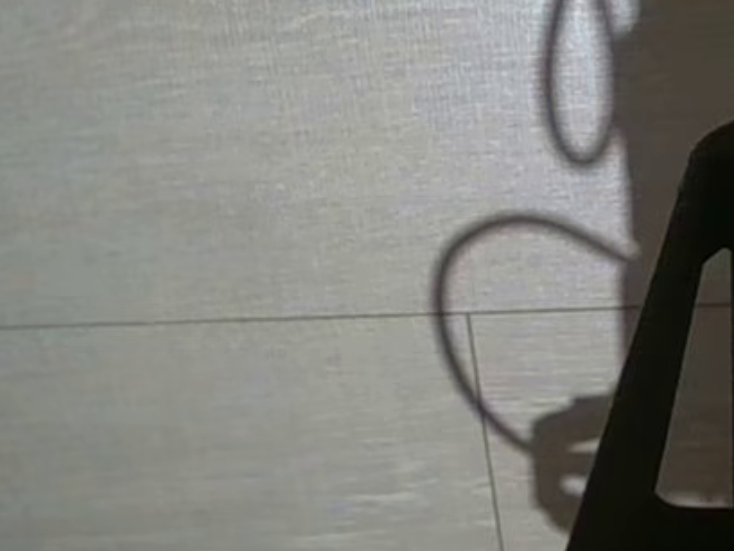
Q: how far away is the point at (411, 541) from the camera in this shot
Report lengths in inches.
A: Approximately 22.0 inches.
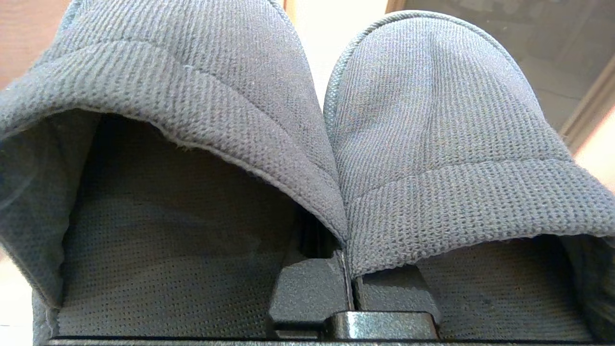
Q: how far away is the point at (351, 26) from the camera in this shot
Report lengths in inches.
A: Approximately 45.5 inches.
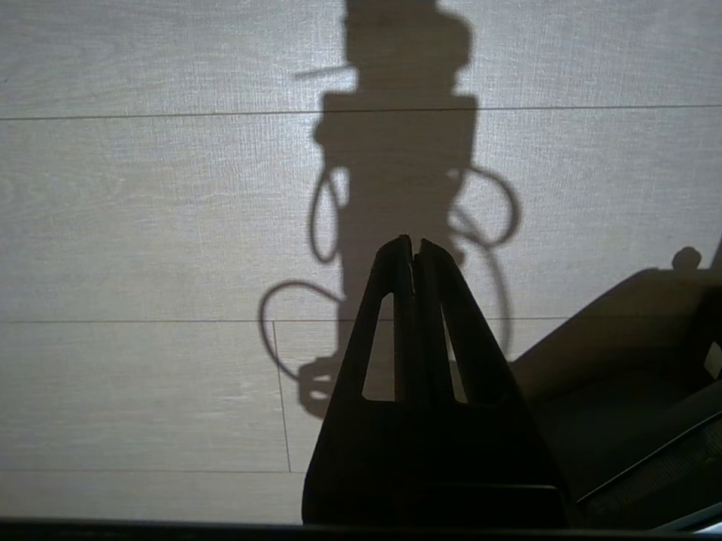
Q: how far away is the point at (103, 203) from the camera in this shot
Report lengths in inches.
A: Approximately 17.8 inches.
